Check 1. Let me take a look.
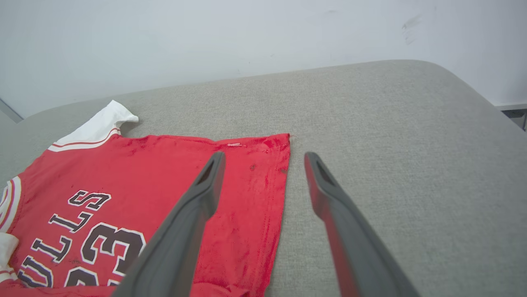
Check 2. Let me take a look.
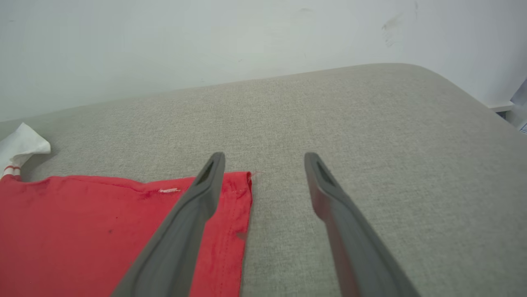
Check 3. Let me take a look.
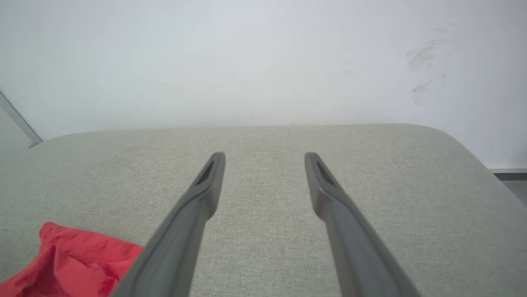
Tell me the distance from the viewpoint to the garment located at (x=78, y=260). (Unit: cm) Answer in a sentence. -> Its depth is about 22.8 cm.
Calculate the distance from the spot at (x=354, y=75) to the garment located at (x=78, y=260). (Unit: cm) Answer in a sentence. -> The distance is about 64.5 cm.
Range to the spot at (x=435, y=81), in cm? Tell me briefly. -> Looks like 51.0 cm.
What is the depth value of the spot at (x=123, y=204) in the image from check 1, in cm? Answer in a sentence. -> It's roughly 24.1 cm from the lens.
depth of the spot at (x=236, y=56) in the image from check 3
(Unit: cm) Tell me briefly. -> Roughly 54.3 cm.
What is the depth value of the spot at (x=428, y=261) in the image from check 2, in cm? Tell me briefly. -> Roughly 13.1 cm from the viewpoint.
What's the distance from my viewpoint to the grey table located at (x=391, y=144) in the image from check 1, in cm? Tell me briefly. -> About 24.9 cm from the camera.
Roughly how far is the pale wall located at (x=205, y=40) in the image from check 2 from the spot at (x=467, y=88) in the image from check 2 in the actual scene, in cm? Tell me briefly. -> roughly 74.3 cm
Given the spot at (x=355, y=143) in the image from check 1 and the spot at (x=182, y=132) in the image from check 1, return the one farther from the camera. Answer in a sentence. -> The more distant is the spot at (x=182, y=132) in the image from check 1.
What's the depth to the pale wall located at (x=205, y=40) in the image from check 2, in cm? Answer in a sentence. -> It's roughly 46.2 cm from the lens.
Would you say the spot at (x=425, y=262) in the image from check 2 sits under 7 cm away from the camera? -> Nope.
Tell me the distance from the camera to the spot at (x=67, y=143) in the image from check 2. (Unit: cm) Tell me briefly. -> About 27.6 cm from the camera.
